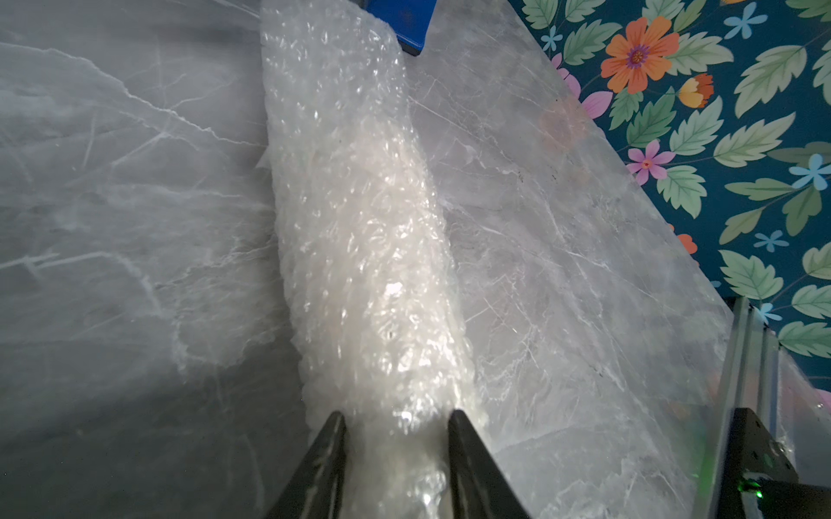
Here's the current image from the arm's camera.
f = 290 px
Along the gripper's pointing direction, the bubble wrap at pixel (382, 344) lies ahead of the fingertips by 0.7 centimetres.
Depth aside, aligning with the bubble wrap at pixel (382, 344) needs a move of 0.7 centimetres left and 2.6 centimetres up.
